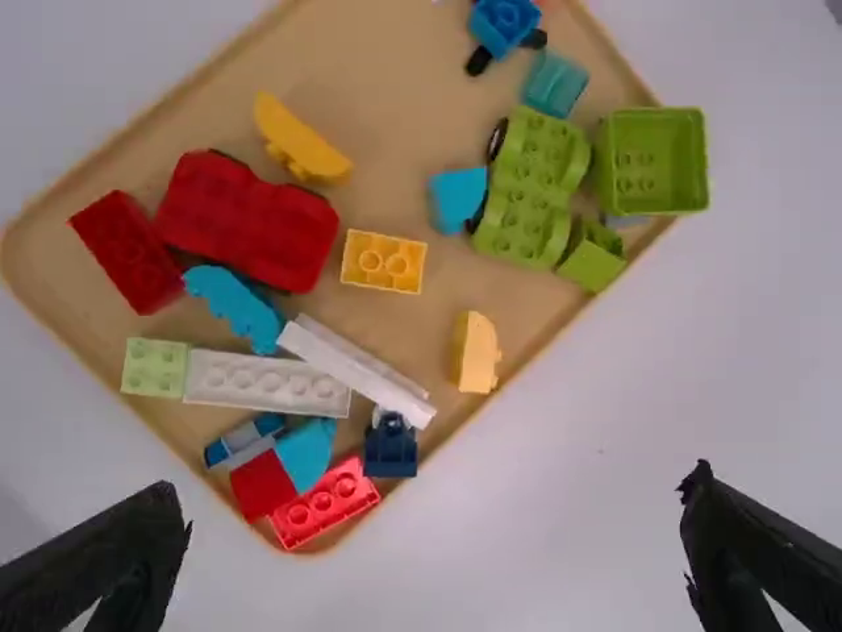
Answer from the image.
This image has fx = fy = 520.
The yellow block at (296, 145) is offset from the blue block at (497, 23), in the camera's directions, by 116 millimetres left, 84 millimetres down and 26 millimetres back.
The photo shows the green block at (155, 362), relative to the yellow block at (296, 145), on the left.
Sliding the green block at (155, 362) over to the yellow block at (296, 145) would move it in the image in this vertical direction: up.
If the tray at (370, 71) were picked up and set down at the green block at (155, 362), it would have traveled across the image to the left.
the on-screen vertical direction for getting the green block at (155, 362) to the tray at (370, 71) is up
